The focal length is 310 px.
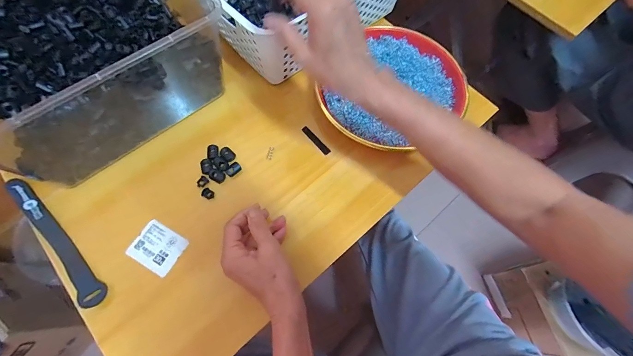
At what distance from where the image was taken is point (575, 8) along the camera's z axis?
22.21 inches

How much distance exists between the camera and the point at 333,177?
42.3cm

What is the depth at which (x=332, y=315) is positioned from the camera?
844 mm

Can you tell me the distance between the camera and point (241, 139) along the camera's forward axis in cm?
43.4

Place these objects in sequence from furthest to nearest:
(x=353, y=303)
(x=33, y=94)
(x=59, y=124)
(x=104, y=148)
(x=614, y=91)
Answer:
(x=353, y=303)
(x=614, y=91)
(x=33, y=94)
(x=104, y=148)
(x=59, y=124)

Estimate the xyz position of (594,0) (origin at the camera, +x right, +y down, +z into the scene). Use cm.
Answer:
(52.8, -33.7, 58.9)

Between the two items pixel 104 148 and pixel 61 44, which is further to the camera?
pixel 61 44

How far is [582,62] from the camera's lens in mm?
638

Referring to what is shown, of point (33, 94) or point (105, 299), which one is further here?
point (33, 94)

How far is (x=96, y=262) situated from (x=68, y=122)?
16.3cm

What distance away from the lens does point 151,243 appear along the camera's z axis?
378mm

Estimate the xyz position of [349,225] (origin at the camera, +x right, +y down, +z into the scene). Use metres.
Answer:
(0.042, 0.061, 0.394)

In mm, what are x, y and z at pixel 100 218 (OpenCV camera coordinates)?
(-270, 51, 389)

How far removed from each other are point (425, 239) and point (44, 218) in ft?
2.85

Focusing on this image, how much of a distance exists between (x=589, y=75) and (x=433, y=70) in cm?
43.1

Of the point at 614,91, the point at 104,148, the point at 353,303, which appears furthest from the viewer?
the point at 353,303

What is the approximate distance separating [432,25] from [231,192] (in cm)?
75.3

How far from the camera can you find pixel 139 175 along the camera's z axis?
1.343ft

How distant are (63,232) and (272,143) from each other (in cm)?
28.0

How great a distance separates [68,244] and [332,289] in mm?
633

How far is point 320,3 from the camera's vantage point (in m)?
0.26

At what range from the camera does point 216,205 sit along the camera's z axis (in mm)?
399

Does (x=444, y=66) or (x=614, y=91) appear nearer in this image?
(x=444, y=66)
